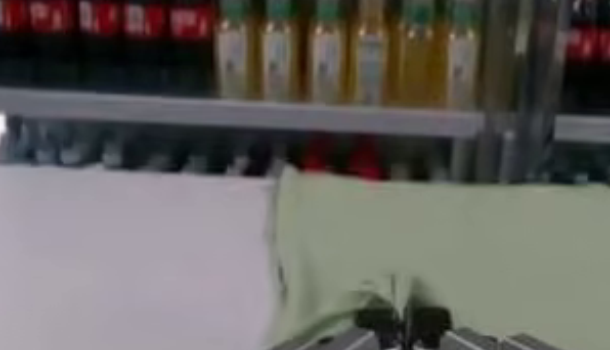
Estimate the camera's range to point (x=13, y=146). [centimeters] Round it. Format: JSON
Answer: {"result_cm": 132}
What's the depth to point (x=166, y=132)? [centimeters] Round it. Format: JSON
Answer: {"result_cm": 136}
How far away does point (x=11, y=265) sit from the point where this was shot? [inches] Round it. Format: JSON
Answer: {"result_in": 17}
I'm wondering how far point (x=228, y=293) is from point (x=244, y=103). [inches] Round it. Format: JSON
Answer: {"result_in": 28}
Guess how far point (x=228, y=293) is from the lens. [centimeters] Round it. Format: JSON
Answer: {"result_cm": 40}
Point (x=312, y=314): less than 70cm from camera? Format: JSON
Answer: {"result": true}
